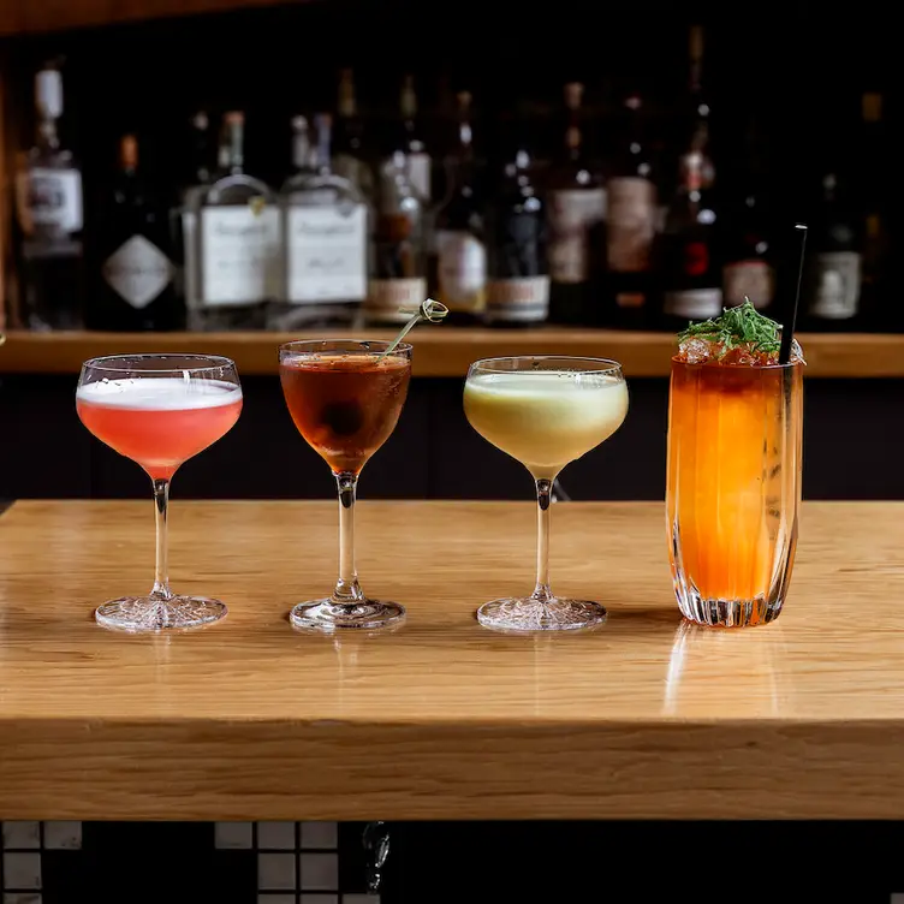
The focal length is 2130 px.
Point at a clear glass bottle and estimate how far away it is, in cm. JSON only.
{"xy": [49, 219], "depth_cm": 215.4}
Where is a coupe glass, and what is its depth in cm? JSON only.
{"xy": [346, 442], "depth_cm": 122.8}
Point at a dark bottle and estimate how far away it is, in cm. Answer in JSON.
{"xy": [574, 224], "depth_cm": 221.5}
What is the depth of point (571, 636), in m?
1.202
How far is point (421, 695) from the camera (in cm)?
112.2
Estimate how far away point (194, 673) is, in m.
1.146
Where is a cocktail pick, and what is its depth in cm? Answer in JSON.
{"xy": [416, 316], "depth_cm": 121.1}
